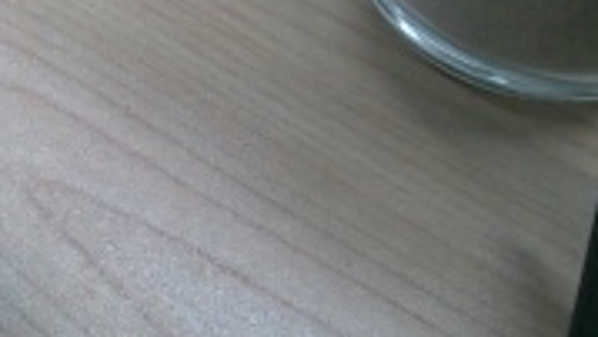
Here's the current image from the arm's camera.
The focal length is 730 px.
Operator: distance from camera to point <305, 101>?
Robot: 3.8 inches
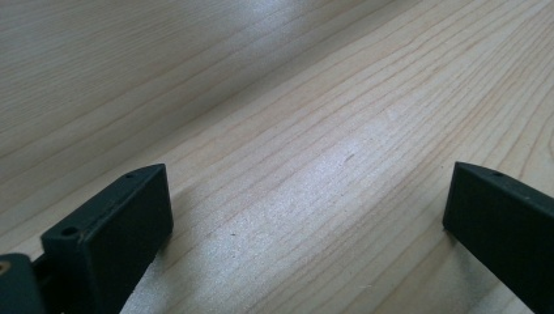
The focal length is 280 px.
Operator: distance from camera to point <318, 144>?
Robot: 5.7 inches
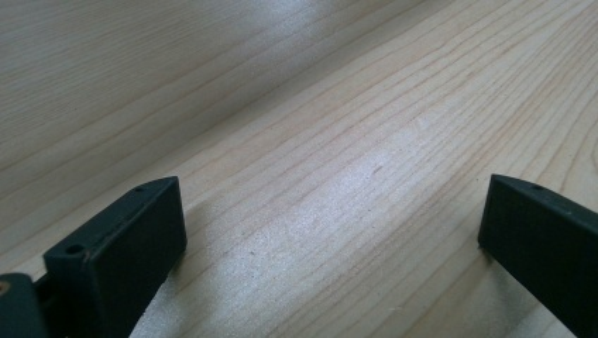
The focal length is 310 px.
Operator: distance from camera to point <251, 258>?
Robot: 4.8 inches
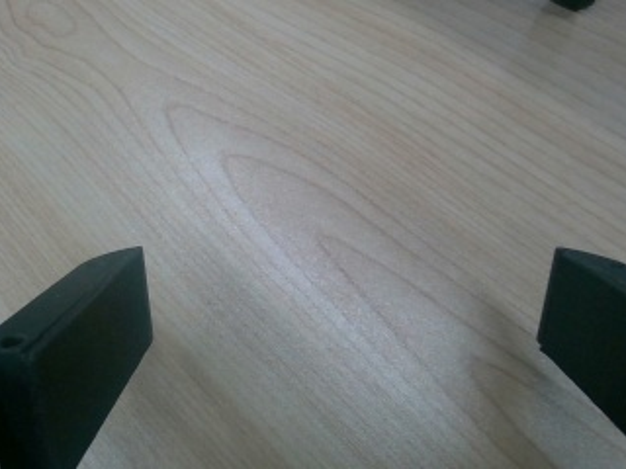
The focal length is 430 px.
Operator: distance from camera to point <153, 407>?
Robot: 4.3 inches
